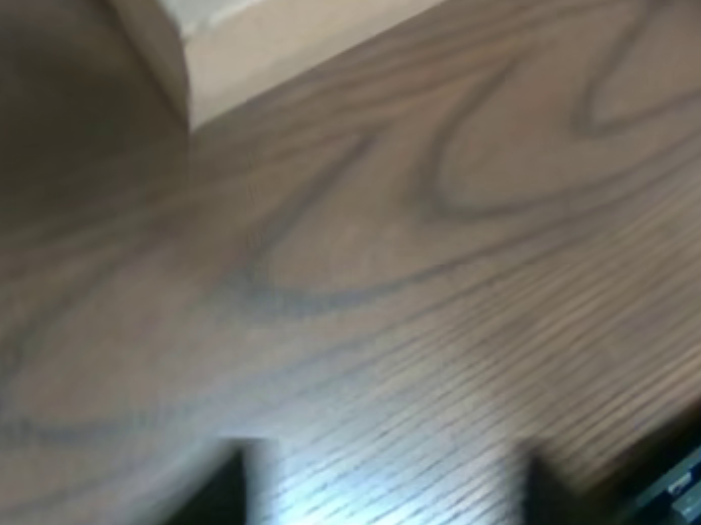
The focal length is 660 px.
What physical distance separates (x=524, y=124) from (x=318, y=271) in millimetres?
130

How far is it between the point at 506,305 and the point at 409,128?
3.84 inches

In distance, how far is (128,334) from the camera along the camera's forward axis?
277 millimetres

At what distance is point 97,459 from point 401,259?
153 millimetres

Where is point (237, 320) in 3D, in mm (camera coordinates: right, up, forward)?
(-49, -25, 287)

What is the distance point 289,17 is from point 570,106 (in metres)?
0.183

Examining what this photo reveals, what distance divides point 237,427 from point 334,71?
167 millimetres

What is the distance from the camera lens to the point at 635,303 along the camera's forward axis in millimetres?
330

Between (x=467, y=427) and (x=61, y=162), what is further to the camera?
(x=467, y=427)

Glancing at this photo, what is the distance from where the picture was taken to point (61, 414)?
0.882 ft

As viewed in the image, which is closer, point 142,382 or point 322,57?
point 142,382

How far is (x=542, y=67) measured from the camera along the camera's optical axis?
1.090 ft

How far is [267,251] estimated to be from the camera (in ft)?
0.961

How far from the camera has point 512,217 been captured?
32.0 cm

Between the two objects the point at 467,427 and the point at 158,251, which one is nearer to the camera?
the point at 158,251

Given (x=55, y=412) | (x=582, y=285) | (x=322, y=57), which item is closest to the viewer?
(x=55, y=412)

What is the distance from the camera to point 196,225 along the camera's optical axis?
28.7cm

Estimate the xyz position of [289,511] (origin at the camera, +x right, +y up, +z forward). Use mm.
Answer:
(-26, -106, 284)

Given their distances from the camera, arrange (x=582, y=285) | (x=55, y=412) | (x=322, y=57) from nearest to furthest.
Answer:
(x=55, y=412)
(x=322, y=57)
(x=582, y=285)

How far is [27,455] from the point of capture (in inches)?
10.43

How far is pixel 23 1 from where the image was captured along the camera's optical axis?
11.04 inches

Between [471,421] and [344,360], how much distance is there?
67 millimetres

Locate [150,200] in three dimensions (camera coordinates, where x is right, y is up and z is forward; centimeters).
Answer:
(-8.5, 2.7, 28.4)
